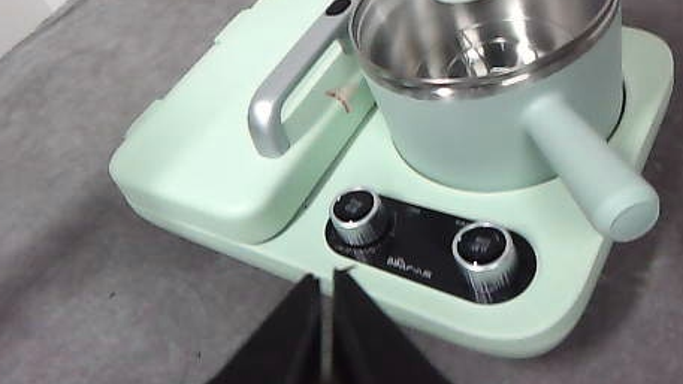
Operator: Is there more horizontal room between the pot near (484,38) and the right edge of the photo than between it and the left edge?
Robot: no
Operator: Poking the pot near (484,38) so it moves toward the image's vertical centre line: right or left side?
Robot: right
